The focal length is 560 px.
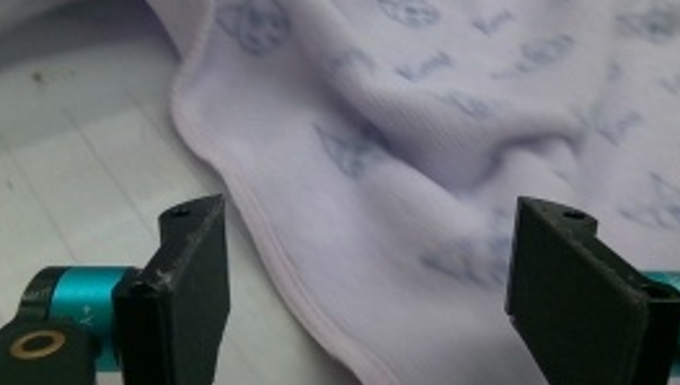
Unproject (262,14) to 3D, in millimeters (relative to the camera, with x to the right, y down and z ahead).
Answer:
(-24, -56, 177)

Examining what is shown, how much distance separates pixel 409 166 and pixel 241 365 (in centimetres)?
7.7

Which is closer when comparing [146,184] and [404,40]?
[146,184]

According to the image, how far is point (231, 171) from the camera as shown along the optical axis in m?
0.157

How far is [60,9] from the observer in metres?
0.195

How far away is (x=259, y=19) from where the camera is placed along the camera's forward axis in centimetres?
17.7

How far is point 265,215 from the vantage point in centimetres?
14.5

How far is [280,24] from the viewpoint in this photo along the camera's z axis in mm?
177

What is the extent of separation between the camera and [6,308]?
0.123 m

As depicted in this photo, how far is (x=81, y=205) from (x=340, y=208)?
6.9 cm

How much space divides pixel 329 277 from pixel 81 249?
6.2 cm

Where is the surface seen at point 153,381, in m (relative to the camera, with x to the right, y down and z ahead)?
(-0.023, 0.023, 0.067)

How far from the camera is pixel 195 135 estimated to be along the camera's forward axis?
0.164 m

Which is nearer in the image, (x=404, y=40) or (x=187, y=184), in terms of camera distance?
(x=187, y=184)

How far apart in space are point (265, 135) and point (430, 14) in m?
0.093

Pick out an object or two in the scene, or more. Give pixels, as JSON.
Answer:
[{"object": "cloth", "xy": [492, 122]}]

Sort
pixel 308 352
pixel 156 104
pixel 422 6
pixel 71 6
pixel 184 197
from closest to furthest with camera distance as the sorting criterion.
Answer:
pixel 308 352 < pixel 184 197 < pixel 156 104 < pixel 71 6 < pixel 422 6

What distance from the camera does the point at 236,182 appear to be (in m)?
0.154
